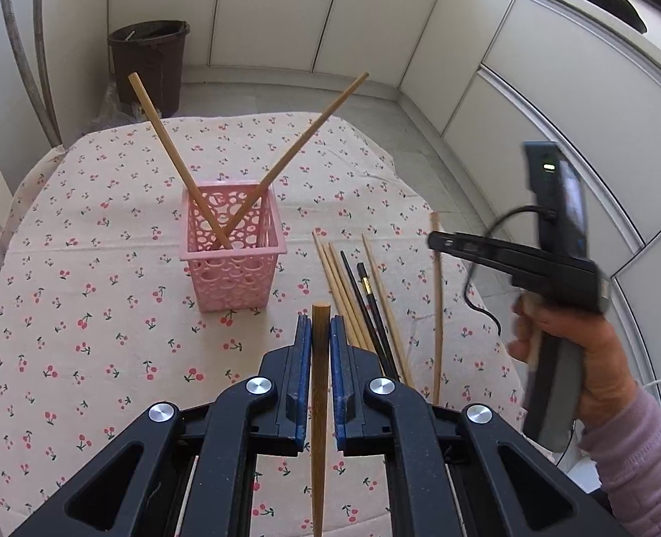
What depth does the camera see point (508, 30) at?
The camera is 61.4 centimetres from point (508, 30).
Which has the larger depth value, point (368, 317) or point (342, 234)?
Farther: point (342, 234)
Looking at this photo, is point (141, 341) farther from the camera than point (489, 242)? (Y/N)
Y
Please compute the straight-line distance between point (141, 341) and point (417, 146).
It's about 113.5 centimetres.
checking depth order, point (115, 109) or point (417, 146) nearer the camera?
Point (115, 109) is closer to the camera.
